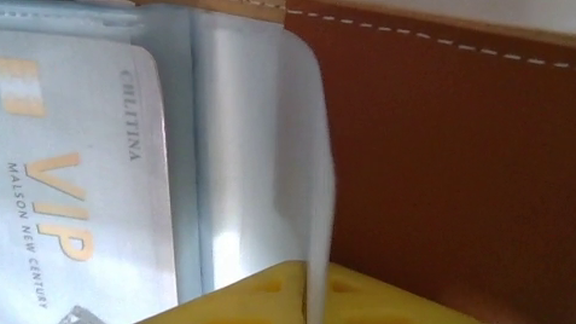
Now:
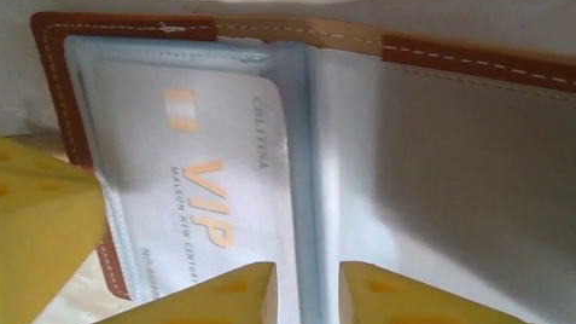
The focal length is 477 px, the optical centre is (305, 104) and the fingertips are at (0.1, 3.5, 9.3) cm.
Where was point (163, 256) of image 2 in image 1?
out of view
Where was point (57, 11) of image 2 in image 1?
out of view
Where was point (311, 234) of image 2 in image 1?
[195, 238]
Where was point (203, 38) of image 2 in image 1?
out of view
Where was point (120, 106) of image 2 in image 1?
out of view
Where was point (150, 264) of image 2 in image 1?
out of view
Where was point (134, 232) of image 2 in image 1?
out of view
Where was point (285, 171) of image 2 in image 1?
[163, 162]
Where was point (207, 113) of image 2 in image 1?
[57, 91]
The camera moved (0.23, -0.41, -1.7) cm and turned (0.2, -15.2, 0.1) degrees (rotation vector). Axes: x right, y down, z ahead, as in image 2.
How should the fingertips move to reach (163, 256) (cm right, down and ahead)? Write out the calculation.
Same point in image 1: out of view, so can't triangulate
Estimated depth ≈ 13.6 cm
Right of the camera = (x − centre x) × depth / focal length = (163 − 305) × 13.6 / 477 = -4.0 cm
Down from the camera = (y − centre y) × depth / focal length = (256 − 104) × 13.6 / 477 = 4.3 cm
Offset = (right, down, depth) − fingertips = (-4.0, 4.3, 13.6) − (0.1, 3.5, 9.3) = (-4.1, 0.8, 4.3) cm
Would closing now pinch that exact spot? no
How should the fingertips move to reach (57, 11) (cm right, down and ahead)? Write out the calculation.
Same point in image 1: out of view, so can't triangulate
Estimated depth ≈ 13.1 cm
Right of the camera = (x − centre x) × depth / focal length = (57 − 305) × 13.1 / 477 = -6.8 cm
Down from the camera = (y − centre y) × depth / focal length = (11 − 104) × 13.1 / 477 = -2.6 cm
Offset = (right, down, depth) − fingertips = (-6.8, -2.6, 13.1) − (0.1, 3.5, 9.3) = (-6.9, -6.1, 3.8) cm
Would closing now pinch that exact spot? no
